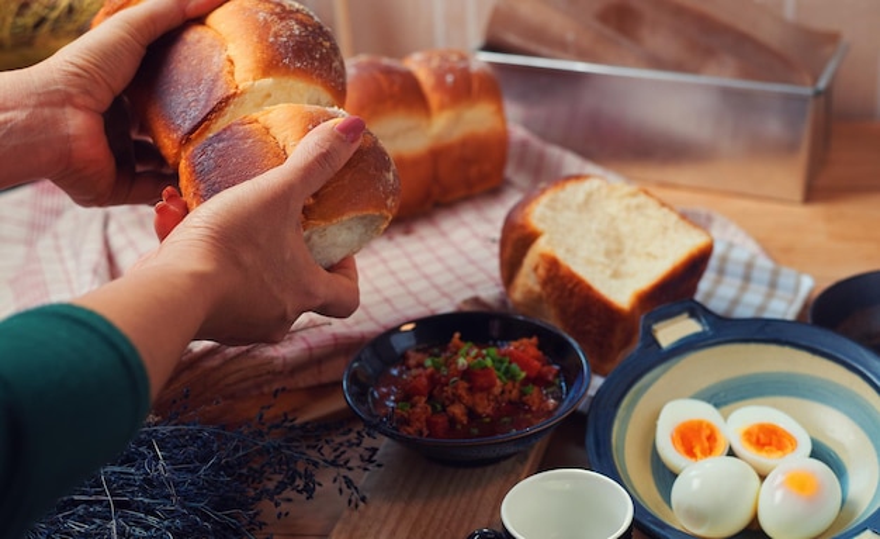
* **distance from pixel (416, 189) to the boiled egg at (766, 436):** 0.325 metres.
* **viewer distance to pixel (624, 40):** 0.980 metres.
* **the braided brioche loaf at (433, 123) distance to camera:** 0.936 metres.
* **the metal loaf pan z distance from camera:** 0.946 metres.
* **the boiled egg at (766, 436) observed depth:** 0.678 metres.
* **pixel (408, 231) depth value:** 0.914 metres.
* **pixel (454, 206) observed depth:** 0.949 metres.
* **true distance the braided brioche loaf at (433, 123) to the metal loaf pan at (675, 123):** 0.159 metres.
